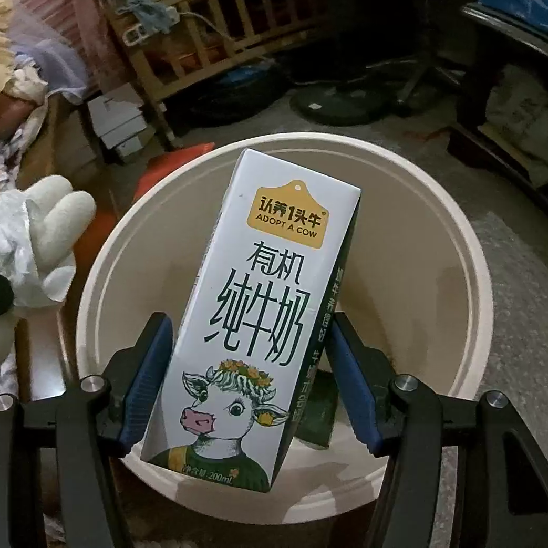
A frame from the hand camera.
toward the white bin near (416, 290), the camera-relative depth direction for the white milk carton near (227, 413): farther
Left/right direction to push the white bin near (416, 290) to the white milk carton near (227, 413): left.
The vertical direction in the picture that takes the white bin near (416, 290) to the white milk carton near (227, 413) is down.
